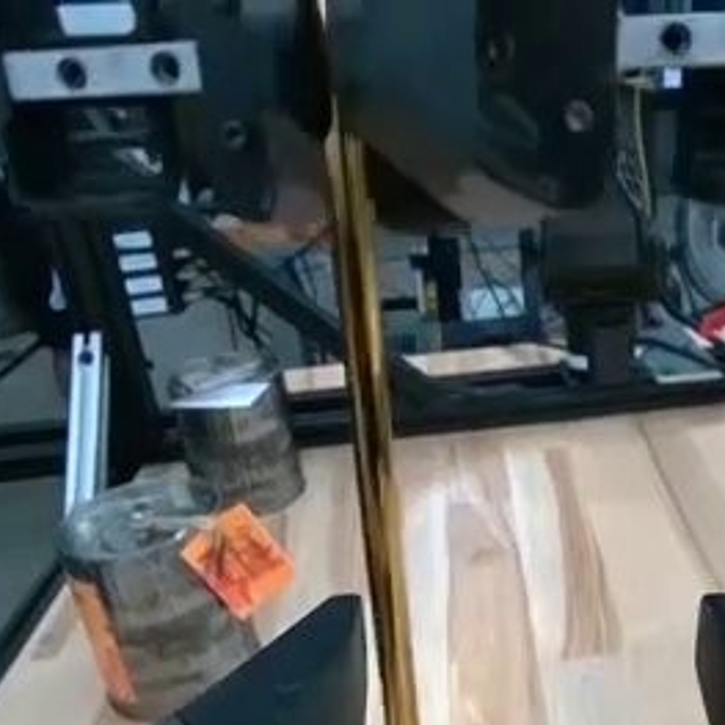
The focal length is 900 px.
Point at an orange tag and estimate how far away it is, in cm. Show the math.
Pixel: (235, 555)
Edge pixels: (210, 587), (272, 536)
Span in the image = sqrt((272 - 210)^2 + (587 - 536)^2) = 80 px
Actual span ≈ 3.5 cm
Depth = focal length * actual span / span in the image = 900 * 3.5 / 80 = 39.4 cm
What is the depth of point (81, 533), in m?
0.406
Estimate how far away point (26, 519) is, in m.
2.574
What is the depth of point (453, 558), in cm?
51.9
